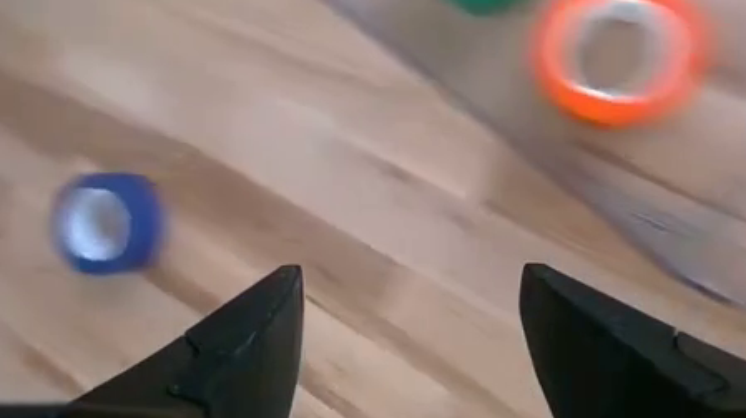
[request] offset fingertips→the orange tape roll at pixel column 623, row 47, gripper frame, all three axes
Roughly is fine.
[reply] Seen from the gripper's frame, the fingertips reach the orange tape roll at pixel column 623, row 47 by moving 104 millimetres to the right, 32 millimetres up and 154 millimetres forward.
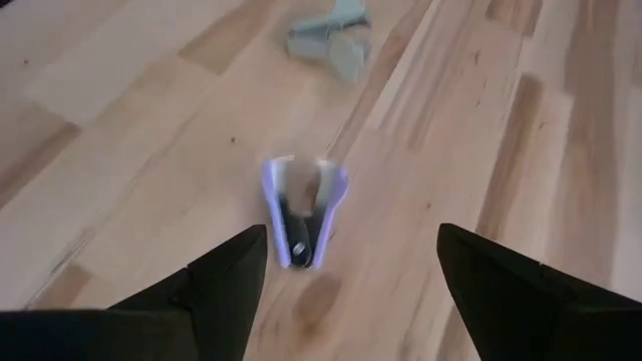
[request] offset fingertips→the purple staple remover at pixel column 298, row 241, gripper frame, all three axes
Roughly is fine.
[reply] Seen from the gripper's frame, the fingertips reach the purple staple remover at pixel column 298, row 241 by moving 25 millimetres to the left, 28 millimetres down and 43 millimetres forward.
